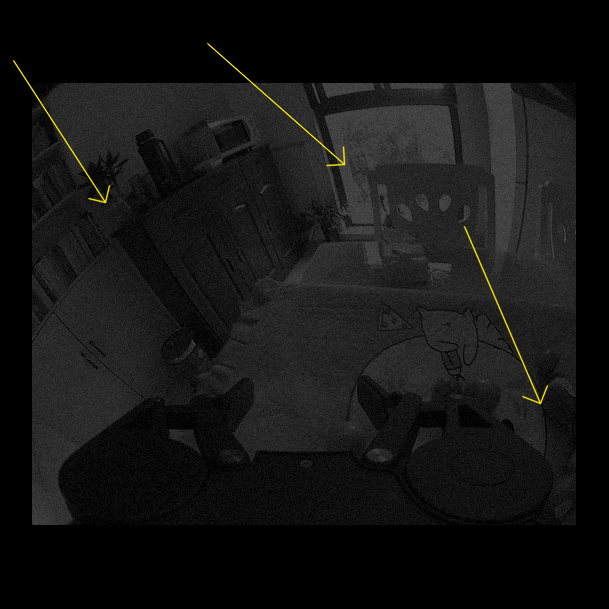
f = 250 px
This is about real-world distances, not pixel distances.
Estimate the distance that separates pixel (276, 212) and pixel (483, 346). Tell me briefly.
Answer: About 1.69 metres.
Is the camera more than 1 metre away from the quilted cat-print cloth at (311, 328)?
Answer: no
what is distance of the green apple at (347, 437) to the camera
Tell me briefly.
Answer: 0.25 metres or so.
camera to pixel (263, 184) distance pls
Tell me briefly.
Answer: 1.52 metres, roughly.
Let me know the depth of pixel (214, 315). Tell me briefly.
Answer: 1.33 metres, roughly.
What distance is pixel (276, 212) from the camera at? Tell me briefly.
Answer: I'd say 1.71 metres.
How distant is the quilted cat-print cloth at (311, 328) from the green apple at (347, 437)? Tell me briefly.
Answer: Approximately 0.20 metres.
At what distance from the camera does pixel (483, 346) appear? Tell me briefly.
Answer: It's 0.30 metres away.
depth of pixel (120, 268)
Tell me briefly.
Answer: Roughly 1.10 metres.
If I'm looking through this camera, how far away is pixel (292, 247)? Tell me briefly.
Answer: Somewhere near 1.97 metres.
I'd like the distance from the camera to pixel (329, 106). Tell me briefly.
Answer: Close to 1.31 metres.
